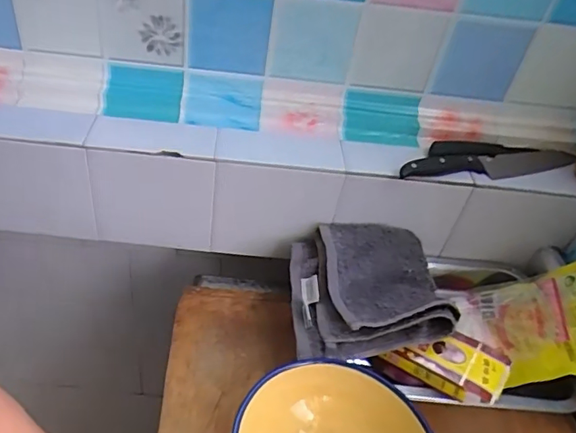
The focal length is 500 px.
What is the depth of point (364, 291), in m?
0.529
